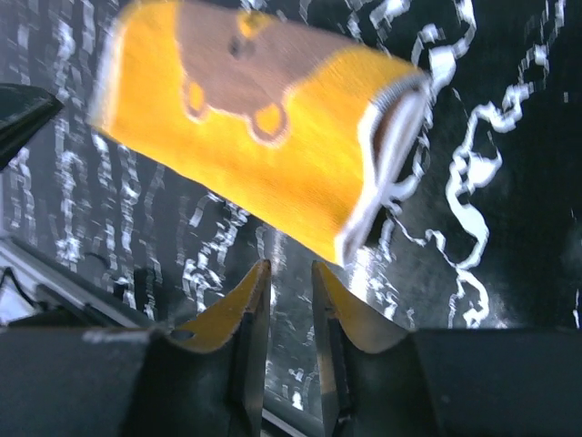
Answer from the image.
the towel at pixel (296,120) lateral offset from the gripper axis: Right: 3 mm
end effector approach distance the towel at pixel (296,120): 103 mm
